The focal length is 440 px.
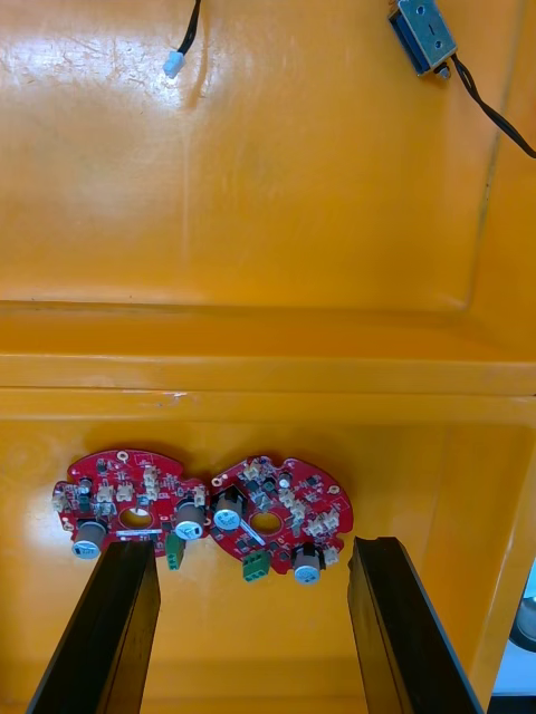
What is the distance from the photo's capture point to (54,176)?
0.691ft

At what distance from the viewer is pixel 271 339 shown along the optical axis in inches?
7.67

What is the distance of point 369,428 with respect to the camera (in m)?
0.259

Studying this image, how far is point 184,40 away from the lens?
0.175 m

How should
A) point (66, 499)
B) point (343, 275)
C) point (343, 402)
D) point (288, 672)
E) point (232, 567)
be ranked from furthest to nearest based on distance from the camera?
point (288, 672), point (232, 567), point (66, 499), point (343, 275), point (343, 402)

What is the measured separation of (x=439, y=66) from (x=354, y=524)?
0.256m

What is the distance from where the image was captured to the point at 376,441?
0.860 ft

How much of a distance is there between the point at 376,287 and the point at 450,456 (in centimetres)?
11.4

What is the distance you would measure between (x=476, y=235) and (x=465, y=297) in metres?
0.032

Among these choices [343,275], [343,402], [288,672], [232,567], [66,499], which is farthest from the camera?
[288,672]

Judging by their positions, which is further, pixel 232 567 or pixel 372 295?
pixel 232 567

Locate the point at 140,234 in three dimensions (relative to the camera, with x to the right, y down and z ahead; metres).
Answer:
(-0.059, -0.056, 0.221)

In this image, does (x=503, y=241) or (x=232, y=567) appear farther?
(x=232, y=567)

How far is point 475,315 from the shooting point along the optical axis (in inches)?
9.10

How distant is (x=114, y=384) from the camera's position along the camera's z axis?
177mm

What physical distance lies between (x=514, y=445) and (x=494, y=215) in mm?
113

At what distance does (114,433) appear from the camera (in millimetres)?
254

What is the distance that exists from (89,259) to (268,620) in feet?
0.884

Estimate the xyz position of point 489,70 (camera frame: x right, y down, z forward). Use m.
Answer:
(0.109, -0.129, 0.203)

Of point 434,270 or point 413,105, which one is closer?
point 413,105

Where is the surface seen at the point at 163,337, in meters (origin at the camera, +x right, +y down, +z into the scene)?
(-0.041, -0.004, 0.194)

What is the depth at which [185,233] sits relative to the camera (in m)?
0.222

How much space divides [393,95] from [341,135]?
3.0 centimetres
